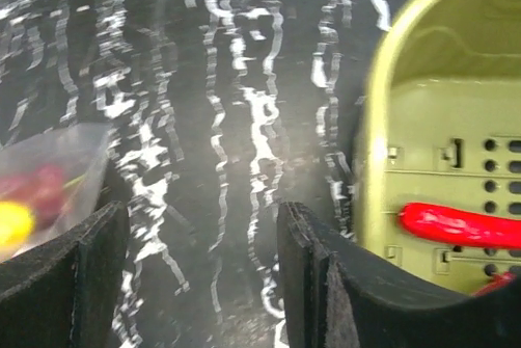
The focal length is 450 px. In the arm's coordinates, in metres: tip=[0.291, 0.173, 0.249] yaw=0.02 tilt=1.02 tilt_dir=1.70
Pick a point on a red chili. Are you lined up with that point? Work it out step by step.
Red chili: pixel (444, 224)
Spot straight below the gripper: (257, 216)
Error right in the image ≈ 0.135 m
Error up in the image ≈ -0.007 m
Image right, in the arm's axes = (cos(yaw), sin(yaw)) = (cos(0.02), sin(0.02)) = (1.000, 0.020)
Image up, in the arm's axes = (-sin(yaw), cos(yaw)) = (-0.020, 1.000)
Move = error right · image right + error up · image up = 0.135 · (1.000, 0.020) + (-0.007) · (-0.020, 1.000) = (0.135, -0.004) m
Target = tip + move = (0.291, 0.173) + (0.135, -0.004) = (0.426, 0.169) m
Distance to move = √(0.135² + (-0.004)²) = 0.135 m
Lined up (within 0.02 m)? 0.135 ≥ 0.02, so no
